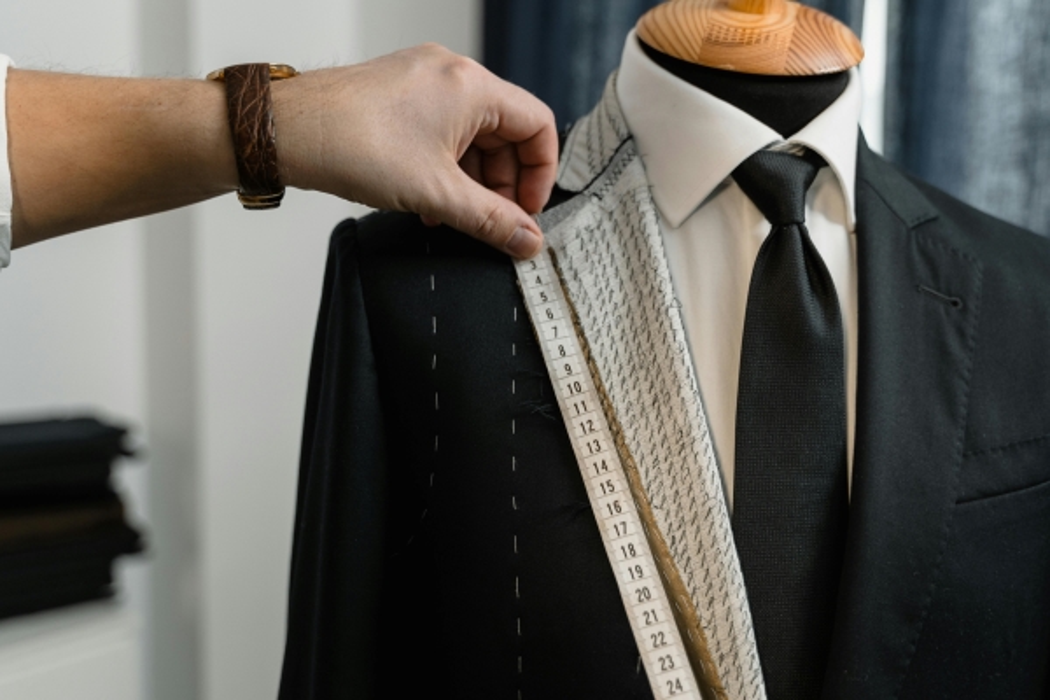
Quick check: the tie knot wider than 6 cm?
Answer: No.
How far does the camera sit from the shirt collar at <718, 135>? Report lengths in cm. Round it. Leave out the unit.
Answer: 73
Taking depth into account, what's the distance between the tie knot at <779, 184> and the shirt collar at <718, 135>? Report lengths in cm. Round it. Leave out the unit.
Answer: 4
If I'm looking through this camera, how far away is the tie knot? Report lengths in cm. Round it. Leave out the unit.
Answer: 71
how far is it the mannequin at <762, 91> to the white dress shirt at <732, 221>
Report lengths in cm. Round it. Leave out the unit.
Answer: 7
